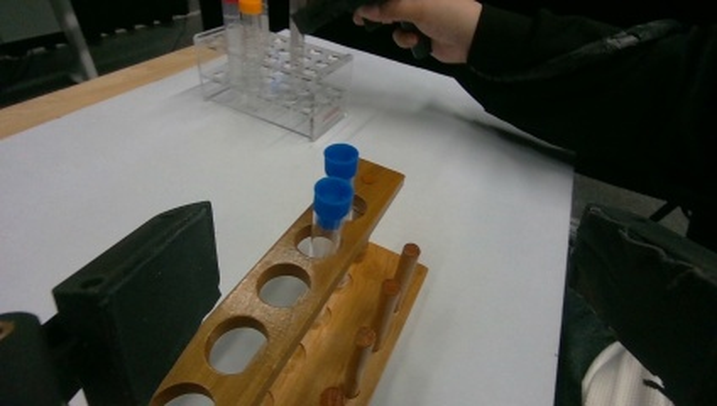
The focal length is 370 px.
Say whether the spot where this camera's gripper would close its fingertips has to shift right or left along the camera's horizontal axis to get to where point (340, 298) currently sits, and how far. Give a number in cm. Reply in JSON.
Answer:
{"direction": "left", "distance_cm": 2.1}

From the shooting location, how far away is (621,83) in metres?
0.34

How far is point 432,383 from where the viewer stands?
0.22 meters

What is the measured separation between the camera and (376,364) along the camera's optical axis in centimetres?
20.8

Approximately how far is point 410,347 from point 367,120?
0.28 metres

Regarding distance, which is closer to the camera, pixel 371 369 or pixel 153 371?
pixel 153 371

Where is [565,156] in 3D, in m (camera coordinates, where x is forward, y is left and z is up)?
(0.434, -0.246, 0.056)

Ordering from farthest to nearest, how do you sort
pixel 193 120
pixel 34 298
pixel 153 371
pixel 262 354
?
pixel 193 120 > pixel 34 298 > pixel 262 354 > pixel 153 371

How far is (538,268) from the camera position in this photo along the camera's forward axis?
0.30 m

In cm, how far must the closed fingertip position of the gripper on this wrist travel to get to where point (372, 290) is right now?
14.0

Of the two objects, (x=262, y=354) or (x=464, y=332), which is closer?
(x=262, y=354)

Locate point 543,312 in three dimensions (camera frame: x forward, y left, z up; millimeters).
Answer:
(266, -134, -79)

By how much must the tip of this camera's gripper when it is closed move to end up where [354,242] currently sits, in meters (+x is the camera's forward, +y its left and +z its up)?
(0.067, 0.012, -0.012)

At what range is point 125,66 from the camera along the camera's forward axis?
183.2 cm

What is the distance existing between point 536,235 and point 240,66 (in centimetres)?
34.1

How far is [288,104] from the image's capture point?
1.252 feet

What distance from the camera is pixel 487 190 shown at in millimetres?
367

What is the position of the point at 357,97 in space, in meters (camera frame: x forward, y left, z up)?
(0.487, 0.001, 0.141)

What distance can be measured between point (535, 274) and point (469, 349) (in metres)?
0.10

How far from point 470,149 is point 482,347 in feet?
0.80

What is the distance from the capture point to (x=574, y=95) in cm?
35.9

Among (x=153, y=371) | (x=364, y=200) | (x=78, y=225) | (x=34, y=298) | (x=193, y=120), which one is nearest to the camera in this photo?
(x=153, y=371)

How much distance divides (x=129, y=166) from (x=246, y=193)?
11.3 centimetres

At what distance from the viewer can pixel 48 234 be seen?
26.8cm

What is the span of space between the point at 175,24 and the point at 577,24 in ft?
8.60

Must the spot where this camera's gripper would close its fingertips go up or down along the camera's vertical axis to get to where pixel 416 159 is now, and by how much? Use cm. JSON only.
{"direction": "up", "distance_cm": 5.4}

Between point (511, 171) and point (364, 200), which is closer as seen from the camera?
point (364, 200)
